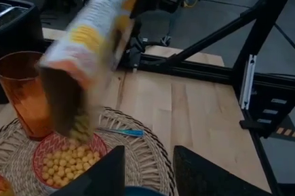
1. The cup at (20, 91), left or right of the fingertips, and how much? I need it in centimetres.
left: 19.2
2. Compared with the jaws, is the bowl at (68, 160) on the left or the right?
left
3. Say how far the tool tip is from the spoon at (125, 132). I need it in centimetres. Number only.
38.1
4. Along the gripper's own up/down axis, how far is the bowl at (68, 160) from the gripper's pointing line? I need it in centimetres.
down: 12.8
